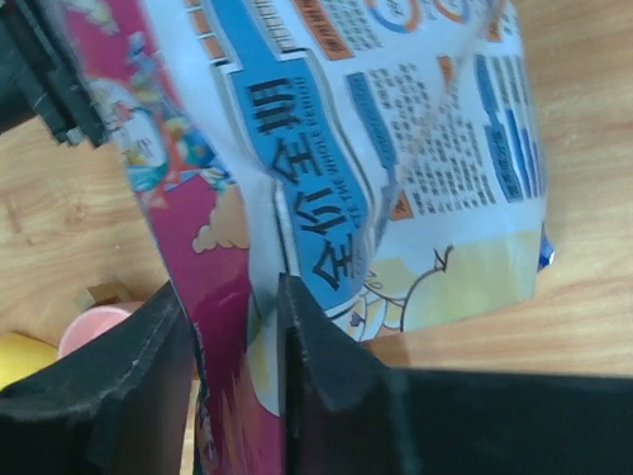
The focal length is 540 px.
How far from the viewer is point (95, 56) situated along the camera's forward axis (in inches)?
4.81

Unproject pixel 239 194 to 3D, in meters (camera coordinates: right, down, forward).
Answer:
(-0.021, -0.012, 0.145)

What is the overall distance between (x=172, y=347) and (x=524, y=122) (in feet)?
0.698

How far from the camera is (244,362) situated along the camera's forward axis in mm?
145

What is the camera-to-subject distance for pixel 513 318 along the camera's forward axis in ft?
1.234

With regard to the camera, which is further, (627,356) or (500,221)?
(627,356)

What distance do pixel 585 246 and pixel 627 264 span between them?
2.4 cm

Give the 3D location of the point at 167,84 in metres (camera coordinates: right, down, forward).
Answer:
(-0.039, -0.040, 0.136)

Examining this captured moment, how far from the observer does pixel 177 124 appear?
135mm

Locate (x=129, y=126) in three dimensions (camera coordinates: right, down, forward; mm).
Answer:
(-45, -27, 124)

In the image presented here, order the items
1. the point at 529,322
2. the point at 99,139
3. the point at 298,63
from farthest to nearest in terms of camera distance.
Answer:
the point at 529,322
the point at 99,139
the point at 298,63

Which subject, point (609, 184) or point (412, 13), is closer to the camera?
point (412, 13)

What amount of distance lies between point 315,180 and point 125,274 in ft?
1.221

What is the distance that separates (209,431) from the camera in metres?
0.129

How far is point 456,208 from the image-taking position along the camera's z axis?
0.234 metres

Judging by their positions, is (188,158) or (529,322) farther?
(529,322)

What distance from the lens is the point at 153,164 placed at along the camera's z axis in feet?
0.416

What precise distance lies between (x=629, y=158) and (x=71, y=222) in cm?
45.3

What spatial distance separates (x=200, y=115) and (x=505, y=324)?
11.70 inches

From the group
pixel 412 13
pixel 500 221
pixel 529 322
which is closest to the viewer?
pixel 412 13

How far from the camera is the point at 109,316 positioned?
44.9cm

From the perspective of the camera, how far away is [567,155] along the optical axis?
0.355 metres

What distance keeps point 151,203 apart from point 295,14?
8.2 cm
